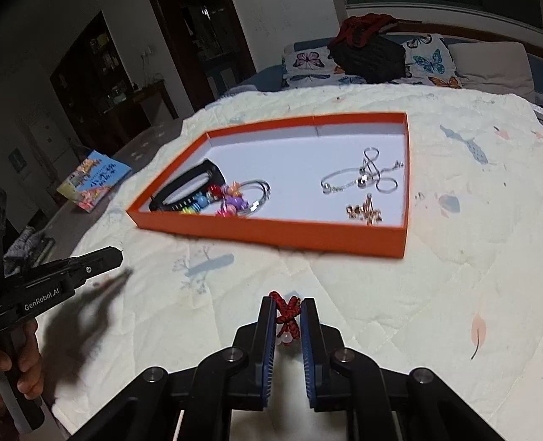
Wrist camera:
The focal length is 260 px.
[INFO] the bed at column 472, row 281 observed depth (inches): 4.5
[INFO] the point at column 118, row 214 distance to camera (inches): 13.2
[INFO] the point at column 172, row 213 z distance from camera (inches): 8.7
